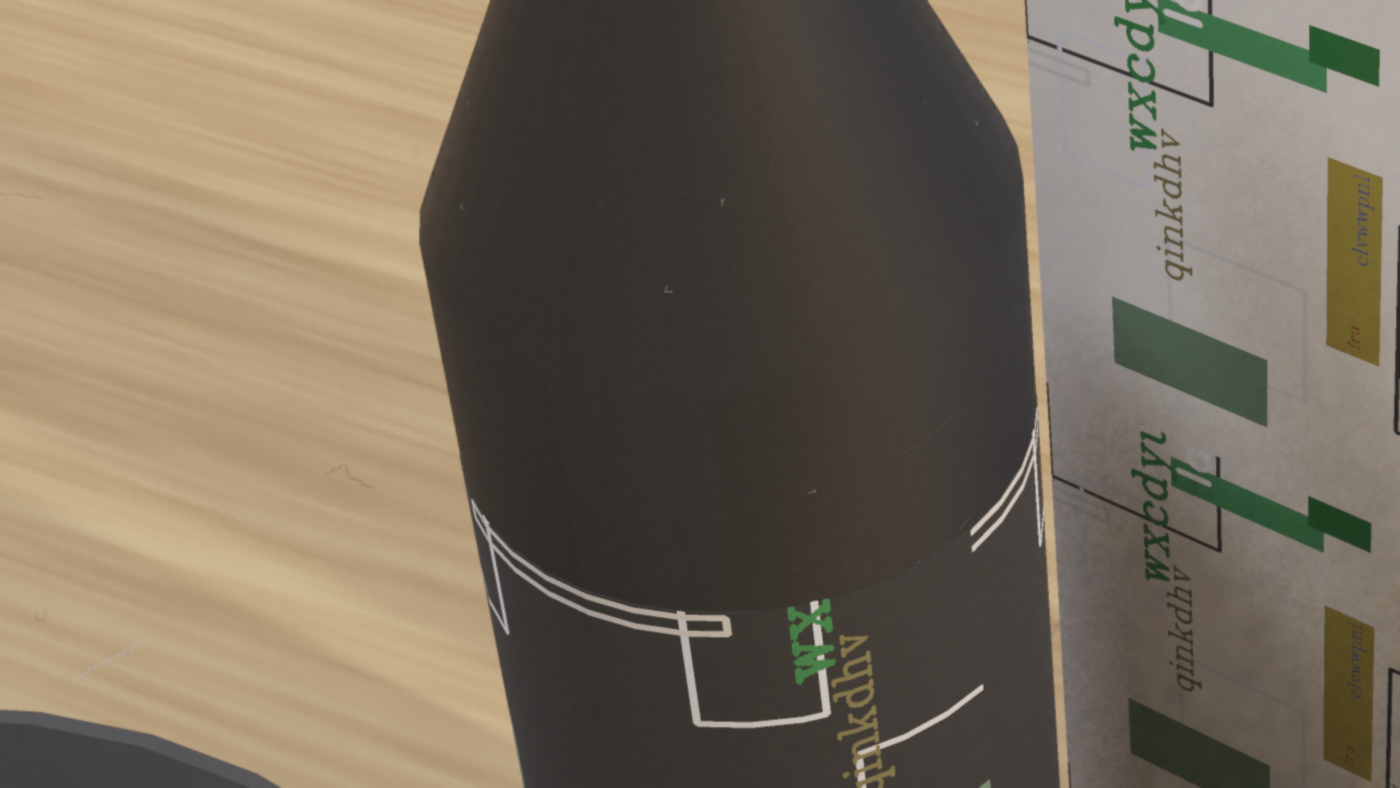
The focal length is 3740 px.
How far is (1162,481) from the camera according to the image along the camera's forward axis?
20.99 inches

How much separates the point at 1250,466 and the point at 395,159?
0.317 m

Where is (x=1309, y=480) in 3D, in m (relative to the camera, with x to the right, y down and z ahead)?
(0.083, 0.012, 0.512)

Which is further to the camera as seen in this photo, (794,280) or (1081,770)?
(1081,770)

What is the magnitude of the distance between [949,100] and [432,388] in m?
0.302

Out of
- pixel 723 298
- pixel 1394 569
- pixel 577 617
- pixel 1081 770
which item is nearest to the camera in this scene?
pixel 723 298

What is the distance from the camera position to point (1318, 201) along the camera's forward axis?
480mm

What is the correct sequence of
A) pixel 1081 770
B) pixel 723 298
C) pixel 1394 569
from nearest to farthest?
1. pixel 723 298
2. pixel 1394 569
3. pixel 1081 770

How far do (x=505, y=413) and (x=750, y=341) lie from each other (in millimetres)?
37

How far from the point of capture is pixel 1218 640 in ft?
1.790

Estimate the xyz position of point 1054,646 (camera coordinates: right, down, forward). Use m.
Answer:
(0.063, 0.045, 0.664)

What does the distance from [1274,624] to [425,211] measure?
146 mm

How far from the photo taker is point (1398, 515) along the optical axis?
50.4 centimetres

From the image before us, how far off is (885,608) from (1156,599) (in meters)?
0.094

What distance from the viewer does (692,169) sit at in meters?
0.431

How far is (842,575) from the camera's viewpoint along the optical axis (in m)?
0.461

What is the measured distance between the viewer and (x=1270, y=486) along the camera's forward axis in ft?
1.700

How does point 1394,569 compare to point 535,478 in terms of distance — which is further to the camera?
point 1394,569

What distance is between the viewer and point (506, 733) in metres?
0.662

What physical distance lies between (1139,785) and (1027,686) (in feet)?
0.280

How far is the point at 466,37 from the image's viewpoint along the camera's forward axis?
0.828 metres

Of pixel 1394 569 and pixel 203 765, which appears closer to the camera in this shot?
pixel 1394 569

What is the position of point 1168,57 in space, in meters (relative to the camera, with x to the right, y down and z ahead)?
(0.061, -0.043, 0.483)
